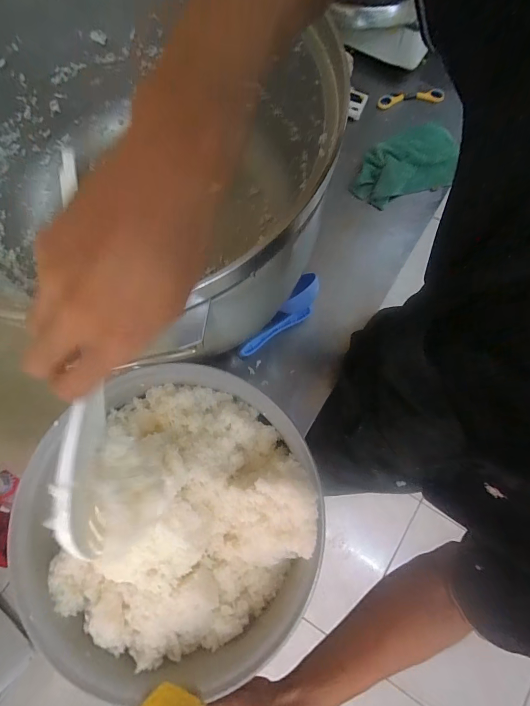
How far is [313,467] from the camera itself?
0.403 m

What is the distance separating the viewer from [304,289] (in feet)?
2.094

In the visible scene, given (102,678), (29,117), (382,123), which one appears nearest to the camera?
(102,678)

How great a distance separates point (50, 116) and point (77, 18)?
132mm

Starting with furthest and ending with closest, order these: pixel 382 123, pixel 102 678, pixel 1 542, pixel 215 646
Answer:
pixel 1 542
pixel 382 123
pixel 215 646
pixel 102 678

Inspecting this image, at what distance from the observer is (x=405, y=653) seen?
37.3 centimetres

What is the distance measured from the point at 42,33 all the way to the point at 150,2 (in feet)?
0.493

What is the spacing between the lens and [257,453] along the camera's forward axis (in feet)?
1.499

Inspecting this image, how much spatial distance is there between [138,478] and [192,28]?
58.0 cm

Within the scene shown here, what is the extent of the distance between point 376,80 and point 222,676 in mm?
1179

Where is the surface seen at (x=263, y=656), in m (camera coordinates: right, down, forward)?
(-0.001, 0.310, 0.351)

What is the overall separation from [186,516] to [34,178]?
541 mm

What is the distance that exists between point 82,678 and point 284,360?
518 millimetres

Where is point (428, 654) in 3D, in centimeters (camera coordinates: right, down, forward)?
(17.6, 32.5, 37.1)

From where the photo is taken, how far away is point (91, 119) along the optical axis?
550 mm

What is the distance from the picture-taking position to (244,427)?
44.7 cm

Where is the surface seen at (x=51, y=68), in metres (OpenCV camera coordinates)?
(-0.298, -0.398, 0.482)

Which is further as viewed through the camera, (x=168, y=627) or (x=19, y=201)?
(x=19, y=201)

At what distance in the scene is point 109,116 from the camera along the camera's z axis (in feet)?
1.825

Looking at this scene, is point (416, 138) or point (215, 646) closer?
point (215, 646)

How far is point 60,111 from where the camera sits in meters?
0.523

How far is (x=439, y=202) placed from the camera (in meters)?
0.771

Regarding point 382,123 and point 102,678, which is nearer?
point 102,678
